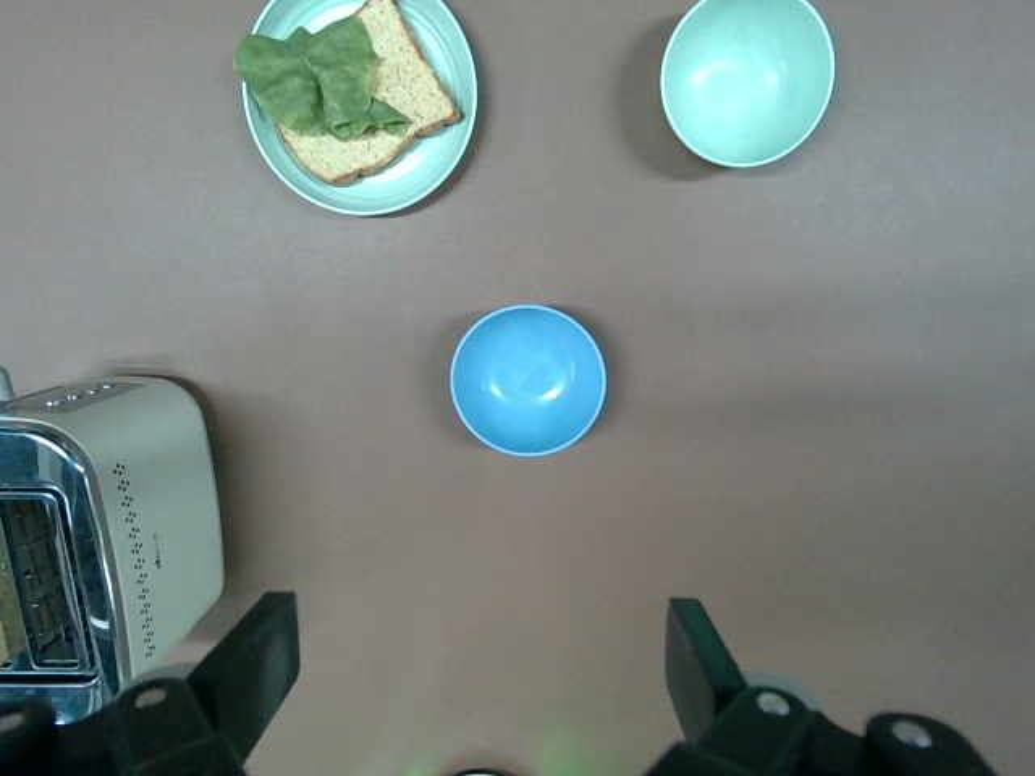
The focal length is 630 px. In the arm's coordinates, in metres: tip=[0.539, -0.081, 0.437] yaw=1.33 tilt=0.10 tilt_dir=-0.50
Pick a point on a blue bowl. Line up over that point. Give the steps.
Blue bowl: at (526, 375)
Spot straight below the gripper: (523, 374)
Gap right in the picture: about 0.002 m
Gap up in the picture: about -0.001 m
Picture right, in the arm's axes = (cos(yaw), sin(yaw)) = (cos(1.33), sin(1.33)) = (0.238, 0.971)
Picture up, in the arm's axes = (-sin(yaw), cos(yaw)) = (-0.971, 0.238)
Move = gap right * picture right + gap up * picture up = 0.002 * (0.238, 0.971) + (-0.001) * (-0.971, 0.238) = (0.001, 0.002) m
Goal = tip + move = (0.539, -0.081) + (0.001, 0.002) = (0.540, -0.079) m
Distance to move = sqrt(0.001^2 + 0.002^2) = 0.002 m
Lined up before the move (within 0.02 m)? 0.002 < 0.02, so yes
